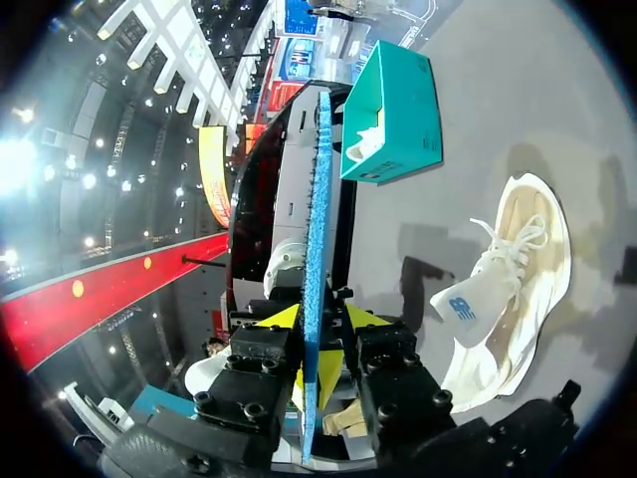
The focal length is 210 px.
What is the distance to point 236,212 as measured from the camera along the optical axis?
251.4 cm

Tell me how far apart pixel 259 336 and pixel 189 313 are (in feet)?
24.07

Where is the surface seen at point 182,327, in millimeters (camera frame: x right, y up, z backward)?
(-4496, -3126, -5120)

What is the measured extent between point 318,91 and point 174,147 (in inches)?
173.40

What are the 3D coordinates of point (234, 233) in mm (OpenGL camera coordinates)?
(-1140, -51, -2548)

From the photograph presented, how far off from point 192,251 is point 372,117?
6.46 m

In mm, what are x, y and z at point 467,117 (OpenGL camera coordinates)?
(263, 205, -278)

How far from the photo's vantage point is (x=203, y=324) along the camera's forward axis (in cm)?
559.8

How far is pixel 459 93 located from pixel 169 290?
22.230ft

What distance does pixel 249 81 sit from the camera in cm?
550.7

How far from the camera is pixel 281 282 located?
217mm

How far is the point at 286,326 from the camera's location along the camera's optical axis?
8.1cm

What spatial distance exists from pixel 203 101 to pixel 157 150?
2.27 m

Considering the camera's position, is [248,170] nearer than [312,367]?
No

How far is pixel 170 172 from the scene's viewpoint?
14.589ft

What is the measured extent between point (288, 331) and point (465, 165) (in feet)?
1.25

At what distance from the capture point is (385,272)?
0.61 m

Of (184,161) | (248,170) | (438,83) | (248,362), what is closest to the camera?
(248,362)

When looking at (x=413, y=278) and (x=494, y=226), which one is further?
(x=413, y=278)

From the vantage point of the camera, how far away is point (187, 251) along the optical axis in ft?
17.52

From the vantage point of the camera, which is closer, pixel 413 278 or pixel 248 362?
pixel 248 362

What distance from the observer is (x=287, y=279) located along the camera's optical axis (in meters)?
0.22

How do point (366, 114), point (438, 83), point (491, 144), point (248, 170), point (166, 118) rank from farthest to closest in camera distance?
point (166, 118)
point (248, 170)
point (366, 114)
point (438, 83)
point (491, 144)
